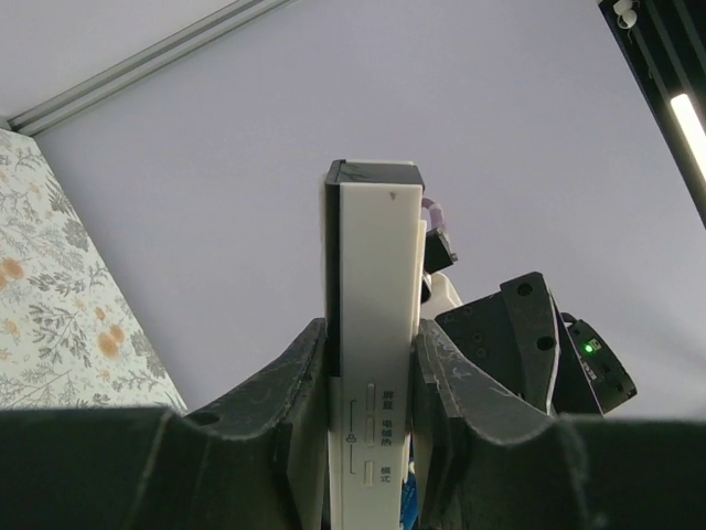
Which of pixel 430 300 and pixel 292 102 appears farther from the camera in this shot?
pixel 292 102

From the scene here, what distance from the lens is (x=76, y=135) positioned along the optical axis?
0.827m

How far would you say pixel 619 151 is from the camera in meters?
0.788

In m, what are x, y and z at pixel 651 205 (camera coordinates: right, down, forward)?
(0.521, -0.103, 0.791)

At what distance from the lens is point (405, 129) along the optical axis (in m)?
0.807

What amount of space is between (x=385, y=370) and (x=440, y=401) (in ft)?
0.125

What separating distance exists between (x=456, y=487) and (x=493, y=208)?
78.5 cm

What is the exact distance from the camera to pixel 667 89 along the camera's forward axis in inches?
85.97

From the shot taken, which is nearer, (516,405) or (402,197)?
(516,405)

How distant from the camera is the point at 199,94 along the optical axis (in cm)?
81.8

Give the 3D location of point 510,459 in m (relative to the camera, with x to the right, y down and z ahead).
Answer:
(0.015, 0.018, 0.043)

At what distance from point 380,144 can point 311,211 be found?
0.164m

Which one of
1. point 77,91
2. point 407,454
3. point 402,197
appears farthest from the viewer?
point 77,91

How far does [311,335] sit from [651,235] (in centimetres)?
86.1

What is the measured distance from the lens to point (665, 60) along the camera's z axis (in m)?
2.135

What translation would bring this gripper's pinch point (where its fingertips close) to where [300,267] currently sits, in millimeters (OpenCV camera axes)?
(-96, -15, 678)

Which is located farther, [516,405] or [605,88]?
[605,88]

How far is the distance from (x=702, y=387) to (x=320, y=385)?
3.216 feet

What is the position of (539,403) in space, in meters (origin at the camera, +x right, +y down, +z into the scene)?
(0.071, 0.052, 0.173)

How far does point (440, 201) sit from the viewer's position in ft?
2.656

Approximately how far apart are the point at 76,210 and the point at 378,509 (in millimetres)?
855

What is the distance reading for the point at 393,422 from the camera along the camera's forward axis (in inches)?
4.94

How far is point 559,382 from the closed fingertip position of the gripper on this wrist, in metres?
0.108

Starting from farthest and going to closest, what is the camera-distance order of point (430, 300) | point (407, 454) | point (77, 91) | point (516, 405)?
point (77, 91), point (430, 300), point (407, 454), point (516, 405)

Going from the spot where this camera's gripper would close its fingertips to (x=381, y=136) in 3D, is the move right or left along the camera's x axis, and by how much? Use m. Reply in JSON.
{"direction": "right", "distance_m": 0.042}

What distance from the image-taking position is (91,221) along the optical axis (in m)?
0.833

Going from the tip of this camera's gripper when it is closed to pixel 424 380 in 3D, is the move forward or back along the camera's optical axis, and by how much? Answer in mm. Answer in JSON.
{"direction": "back", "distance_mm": 52}
